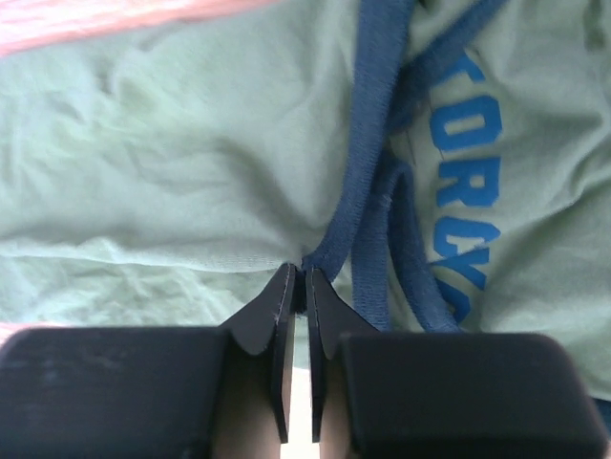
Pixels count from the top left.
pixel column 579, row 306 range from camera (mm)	141
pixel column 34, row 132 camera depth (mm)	248
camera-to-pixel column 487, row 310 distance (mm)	160
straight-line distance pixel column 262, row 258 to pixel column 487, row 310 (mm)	112
